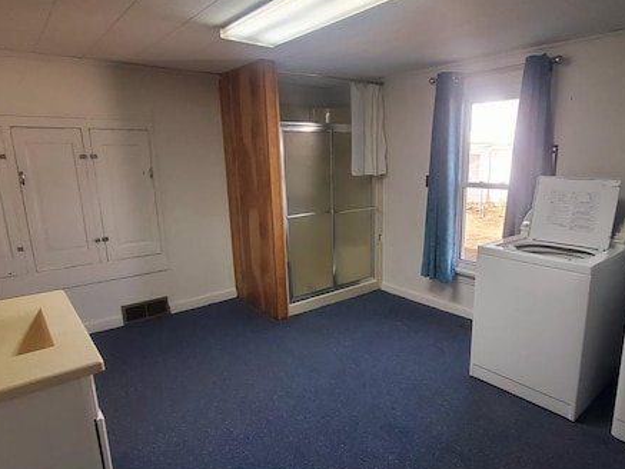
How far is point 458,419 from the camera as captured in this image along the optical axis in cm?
214

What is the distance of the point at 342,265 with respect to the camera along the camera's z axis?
4.11 meters

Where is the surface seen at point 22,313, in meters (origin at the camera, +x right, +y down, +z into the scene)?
(-1.21, 0.34, 1.82)

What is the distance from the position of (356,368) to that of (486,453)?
1043 mm

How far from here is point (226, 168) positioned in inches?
157

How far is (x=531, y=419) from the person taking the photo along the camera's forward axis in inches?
82.1

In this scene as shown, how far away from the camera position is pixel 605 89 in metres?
2.32

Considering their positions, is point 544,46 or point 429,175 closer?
point 544,46

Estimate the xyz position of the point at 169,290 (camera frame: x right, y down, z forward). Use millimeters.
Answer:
(-1321, 535, 3875)

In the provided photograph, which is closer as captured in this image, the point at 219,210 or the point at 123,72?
the point at 123,72

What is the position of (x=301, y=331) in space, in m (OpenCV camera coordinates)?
(-0.08, 0.83, 3.37)

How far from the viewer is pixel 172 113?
3.67 m

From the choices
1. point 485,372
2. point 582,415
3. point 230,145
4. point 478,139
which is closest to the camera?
point 582,415

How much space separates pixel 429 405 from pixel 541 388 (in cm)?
66

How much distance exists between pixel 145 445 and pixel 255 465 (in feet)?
2.09

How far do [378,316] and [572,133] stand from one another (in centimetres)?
217

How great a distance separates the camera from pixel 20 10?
84.8 inches

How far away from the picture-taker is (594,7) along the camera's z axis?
6.08ft

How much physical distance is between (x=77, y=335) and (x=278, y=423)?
123 cm

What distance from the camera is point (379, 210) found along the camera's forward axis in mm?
4180

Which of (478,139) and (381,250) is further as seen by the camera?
(381,250)

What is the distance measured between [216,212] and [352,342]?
1900 mm

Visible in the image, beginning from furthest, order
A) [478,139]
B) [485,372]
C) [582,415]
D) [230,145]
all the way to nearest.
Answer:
[230,145]
[478,139]
[485,372]
[582,415]
